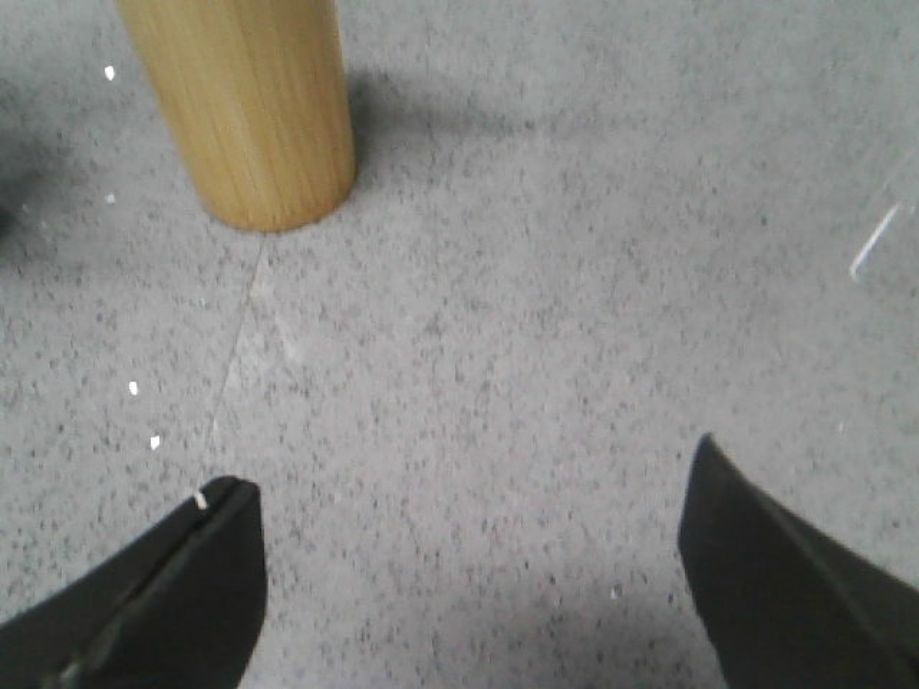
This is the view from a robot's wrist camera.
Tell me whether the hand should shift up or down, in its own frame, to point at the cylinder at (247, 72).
up
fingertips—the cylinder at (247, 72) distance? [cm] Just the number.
20.8
